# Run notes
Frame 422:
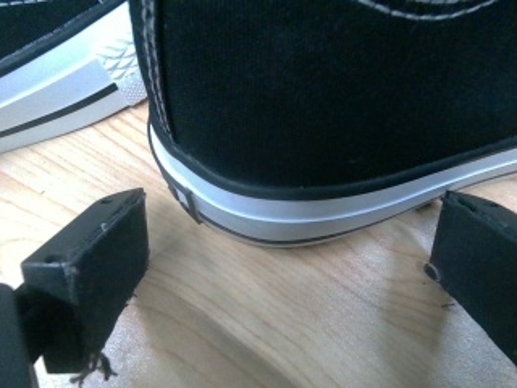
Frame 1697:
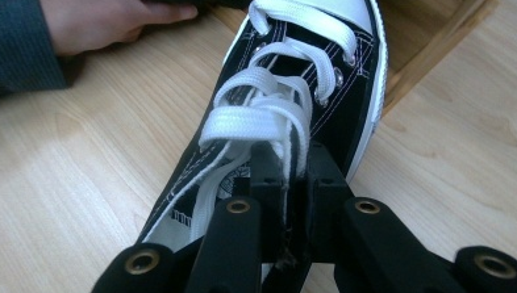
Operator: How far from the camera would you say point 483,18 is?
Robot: The depth is 303 millimetres.
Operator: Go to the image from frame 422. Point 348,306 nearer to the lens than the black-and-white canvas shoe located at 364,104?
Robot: no
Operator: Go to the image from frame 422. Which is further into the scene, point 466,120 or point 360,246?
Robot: Point 360,246 is the more distant one.
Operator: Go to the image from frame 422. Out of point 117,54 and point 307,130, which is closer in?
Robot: Point 307,130 is nearer the lens.
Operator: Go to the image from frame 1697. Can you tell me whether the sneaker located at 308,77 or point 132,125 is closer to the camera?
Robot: The sneaker located at 308,77 is closer to the camera.
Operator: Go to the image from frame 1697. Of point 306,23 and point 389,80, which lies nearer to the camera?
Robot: Point 306,23 is nearer.
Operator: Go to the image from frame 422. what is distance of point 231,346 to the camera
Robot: It's roughly 92 millimetres from the lens.
